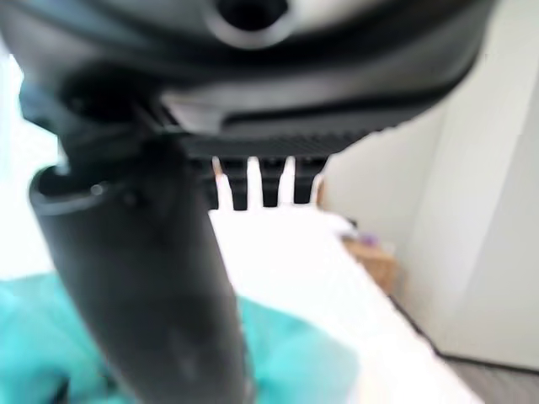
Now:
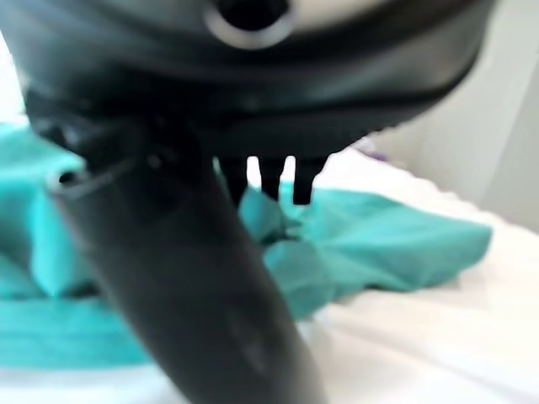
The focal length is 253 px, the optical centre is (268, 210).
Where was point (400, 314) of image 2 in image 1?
out of view
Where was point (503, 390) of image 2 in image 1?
out of view
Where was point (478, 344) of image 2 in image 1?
out of view
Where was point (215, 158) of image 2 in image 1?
on the gripper
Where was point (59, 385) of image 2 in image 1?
out of view
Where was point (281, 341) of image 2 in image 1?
on the gripper
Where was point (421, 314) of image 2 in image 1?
out of view
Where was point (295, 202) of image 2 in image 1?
on the gripper
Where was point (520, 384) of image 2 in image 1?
out of view
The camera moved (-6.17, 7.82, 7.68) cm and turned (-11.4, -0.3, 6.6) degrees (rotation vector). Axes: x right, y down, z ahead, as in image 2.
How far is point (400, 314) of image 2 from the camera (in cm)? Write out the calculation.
Match in image 1: out of view, so can't triangulate
Depth ≈ 13.1 cm
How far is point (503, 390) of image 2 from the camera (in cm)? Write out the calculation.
Match in image 1: out of view, so can't triangulate
Depth ≈ 9.4 cm
